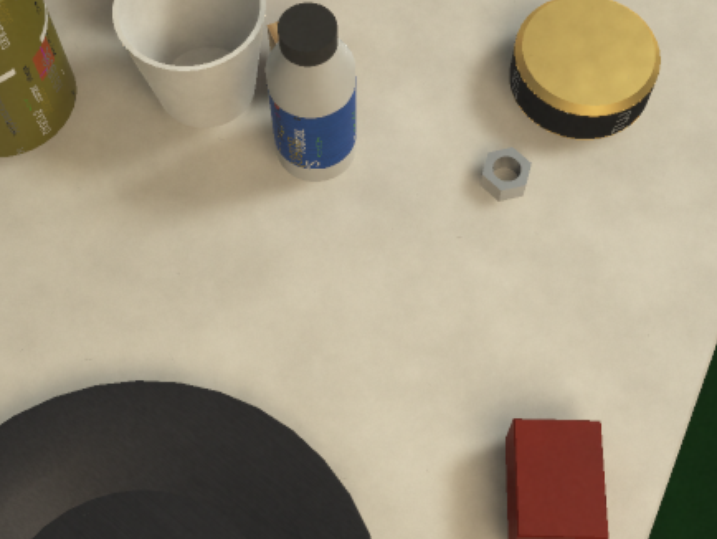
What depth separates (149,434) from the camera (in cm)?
58.9

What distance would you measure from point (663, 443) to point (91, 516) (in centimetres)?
29.6

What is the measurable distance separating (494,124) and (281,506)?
0.849ft

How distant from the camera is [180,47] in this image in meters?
0.691

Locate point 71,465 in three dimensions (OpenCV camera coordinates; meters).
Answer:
(-0.146, 0.100, 0.586)

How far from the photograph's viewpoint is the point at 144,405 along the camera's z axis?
591 mm

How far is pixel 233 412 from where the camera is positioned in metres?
0.587

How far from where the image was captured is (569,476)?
554mm

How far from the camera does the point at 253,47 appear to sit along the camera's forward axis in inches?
24.40

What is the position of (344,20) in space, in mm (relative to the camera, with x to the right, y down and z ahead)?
(-9, -156, 711)

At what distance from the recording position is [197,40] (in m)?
0.692

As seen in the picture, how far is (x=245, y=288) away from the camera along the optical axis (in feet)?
2.088

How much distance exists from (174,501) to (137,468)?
2.5cm

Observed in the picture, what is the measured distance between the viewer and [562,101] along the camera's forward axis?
2.118 feet

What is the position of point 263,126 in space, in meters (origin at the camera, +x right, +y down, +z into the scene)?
(-0.057, -0.085, 0.679)
